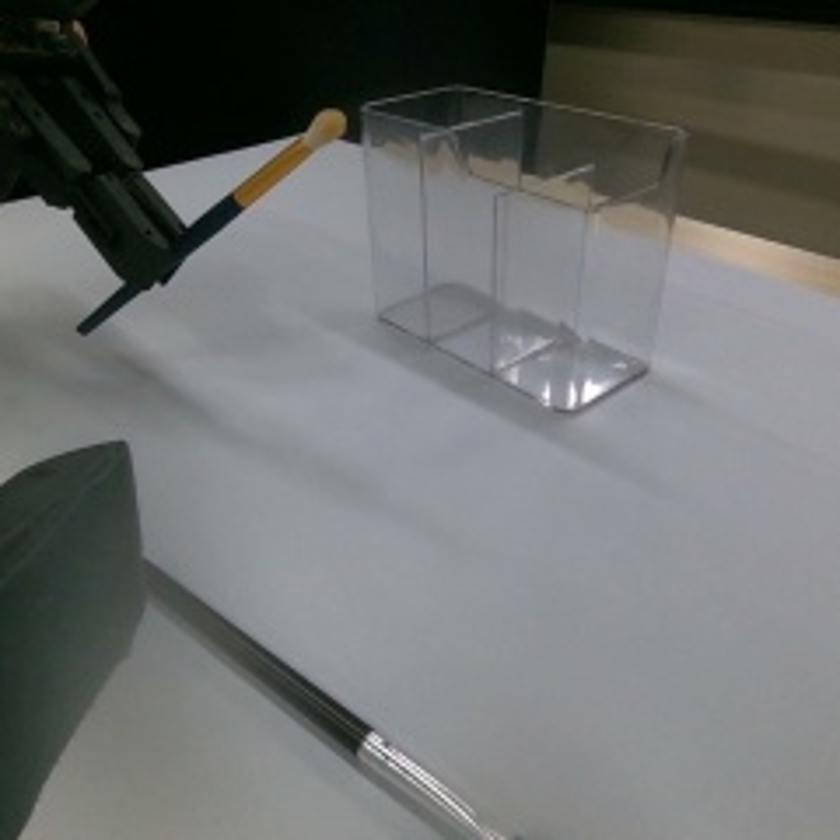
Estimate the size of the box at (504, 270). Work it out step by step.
Real span ≈ 12.1 cm
Edge pixels: (490, 377), (527, 100)
Span in pixels = √((527 - 490)² + (377 - 100)²) = 279 px
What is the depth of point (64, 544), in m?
0.066
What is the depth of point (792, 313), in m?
0.368
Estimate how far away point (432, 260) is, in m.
0.323
